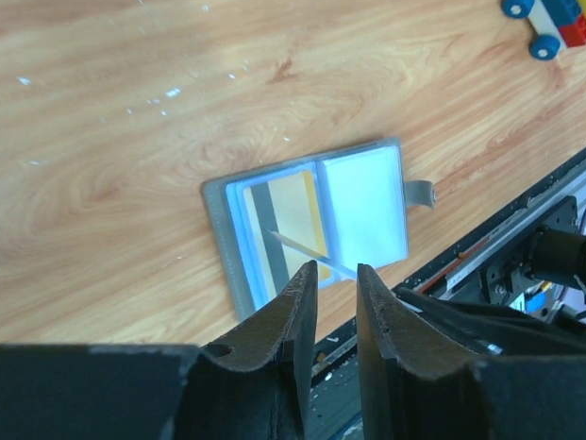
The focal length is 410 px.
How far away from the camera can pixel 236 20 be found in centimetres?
26.0

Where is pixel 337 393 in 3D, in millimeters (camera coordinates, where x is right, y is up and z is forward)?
(39, -151, 351)

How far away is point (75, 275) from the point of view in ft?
0.788

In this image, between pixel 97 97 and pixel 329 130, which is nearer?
pixel 97 97

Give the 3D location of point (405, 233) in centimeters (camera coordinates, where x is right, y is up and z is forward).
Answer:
(9.0, -1.1, 31.9)

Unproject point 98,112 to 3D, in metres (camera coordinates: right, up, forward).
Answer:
(-0.104, 0.058, 0.233)

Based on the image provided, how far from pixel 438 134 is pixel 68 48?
28.3cm

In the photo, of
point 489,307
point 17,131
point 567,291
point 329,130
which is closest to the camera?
point 17,131

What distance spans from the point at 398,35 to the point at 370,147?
4.02 inches

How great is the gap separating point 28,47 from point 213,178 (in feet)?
0.366

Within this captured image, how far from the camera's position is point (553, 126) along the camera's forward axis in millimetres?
454

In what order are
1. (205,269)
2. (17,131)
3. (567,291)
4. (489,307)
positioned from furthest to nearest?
(567,291)
(205,269)
(489,307)
(17,131)

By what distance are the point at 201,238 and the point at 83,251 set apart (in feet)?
0.215

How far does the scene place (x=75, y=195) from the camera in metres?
0.234

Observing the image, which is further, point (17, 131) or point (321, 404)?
point (321, 404)

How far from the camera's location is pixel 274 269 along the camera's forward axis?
0.949ft

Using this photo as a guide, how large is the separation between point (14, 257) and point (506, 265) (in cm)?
44.2

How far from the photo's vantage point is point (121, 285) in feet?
0.830

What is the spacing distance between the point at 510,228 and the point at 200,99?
1.198 feet

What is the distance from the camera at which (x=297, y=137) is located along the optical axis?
29.3 centimetres

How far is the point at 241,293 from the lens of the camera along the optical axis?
28.3 centimetres

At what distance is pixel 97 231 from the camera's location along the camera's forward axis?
0.242 metres

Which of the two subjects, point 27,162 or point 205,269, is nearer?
point 27,162
